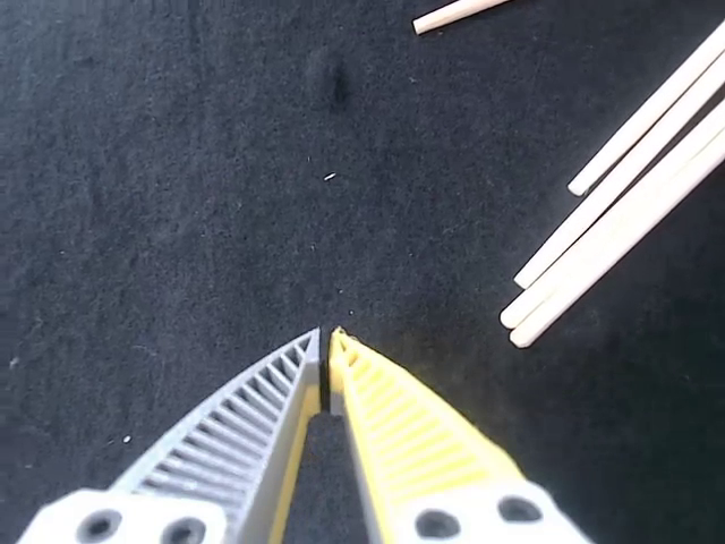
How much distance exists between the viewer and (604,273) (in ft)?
0.466

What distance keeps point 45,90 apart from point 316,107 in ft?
0.442

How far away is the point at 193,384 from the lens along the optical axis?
0.563 ft

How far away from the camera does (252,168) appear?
0.614ft

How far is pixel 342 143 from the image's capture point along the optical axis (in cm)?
17.8

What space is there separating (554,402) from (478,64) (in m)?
0.109

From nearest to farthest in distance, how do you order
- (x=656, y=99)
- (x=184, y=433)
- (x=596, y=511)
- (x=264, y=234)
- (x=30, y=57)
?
(x=184, y=433), (x=596, y=511), (x=656, y=99), (x=264, y=234), (x=30, y=57)

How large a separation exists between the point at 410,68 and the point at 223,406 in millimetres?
130

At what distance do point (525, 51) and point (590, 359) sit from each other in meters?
0.099

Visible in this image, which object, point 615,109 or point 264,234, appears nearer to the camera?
point 615,109

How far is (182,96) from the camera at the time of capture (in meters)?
0.207

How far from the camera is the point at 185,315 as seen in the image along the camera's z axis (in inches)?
7.07

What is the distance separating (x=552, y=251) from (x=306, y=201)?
0.080 m

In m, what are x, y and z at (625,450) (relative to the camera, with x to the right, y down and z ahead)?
(0.069, 0.047, 0.130)

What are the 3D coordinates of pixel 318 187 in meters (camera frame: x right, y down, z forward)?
(-0.011, -0.027, 0.177)

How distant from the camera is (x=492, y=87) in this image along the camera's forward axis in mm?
167

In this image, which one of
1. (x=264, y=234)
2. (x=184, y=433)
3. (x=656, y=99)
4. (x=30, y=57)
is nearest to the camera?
(x=184, y=433)

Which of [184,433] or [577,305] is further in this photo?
[577,305]

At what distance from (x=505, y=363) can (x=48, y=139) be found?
0.208m

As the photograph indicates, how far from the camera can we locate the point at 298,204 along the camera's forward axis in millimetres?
177

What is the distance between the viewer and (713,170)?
141 mm

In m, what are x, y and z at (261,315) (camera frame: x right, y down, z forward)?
(-0.029, 0.017, 0.170)

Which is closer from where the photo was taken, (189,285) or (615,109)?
(615,109)
